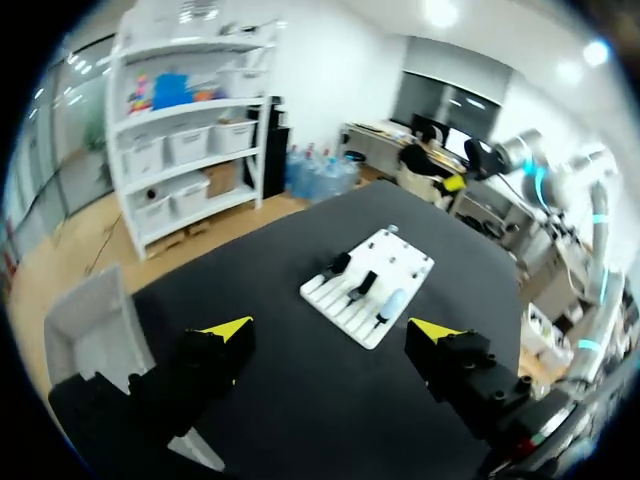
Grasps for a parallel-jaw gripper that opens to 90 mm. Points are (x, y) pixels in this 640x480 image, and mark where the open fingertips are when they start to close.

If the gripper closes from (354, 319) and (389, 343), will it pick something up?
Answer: No

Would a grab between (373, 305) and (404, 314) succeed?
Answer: Yes

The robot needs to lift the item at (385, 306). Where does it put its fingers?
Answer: [[378, 301], [400, 318]]

